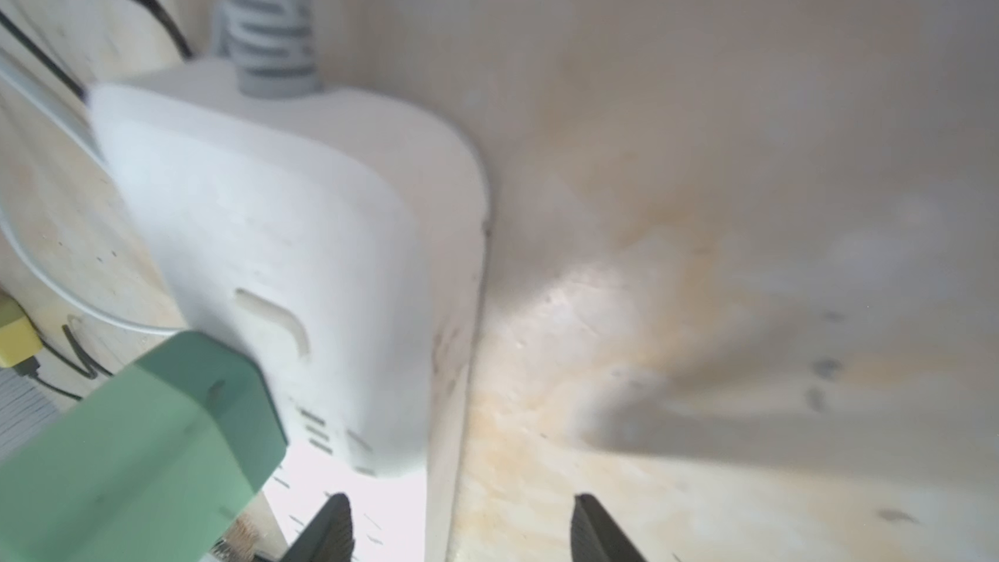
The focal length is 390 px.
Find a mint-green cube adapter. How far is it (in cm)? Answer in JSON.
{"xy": [100, 514], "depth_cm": 7.1}
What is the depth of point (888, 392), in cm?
6.3
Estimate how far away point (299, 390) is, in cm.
9.1
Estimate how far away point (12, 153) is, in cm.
16.9
